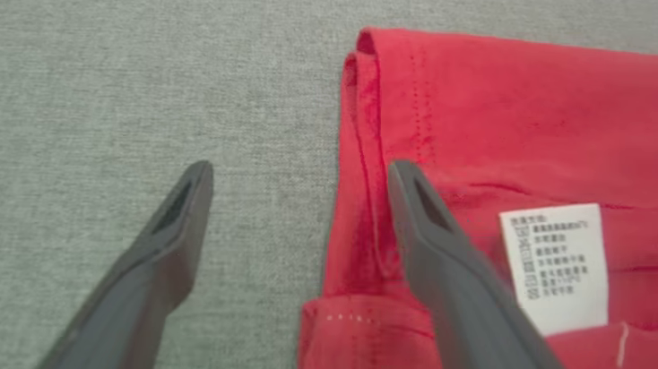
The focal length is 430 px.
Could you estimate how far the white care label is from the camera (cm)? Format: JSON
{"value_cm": 11.2}
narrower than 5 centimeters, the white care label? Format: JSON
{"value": true}
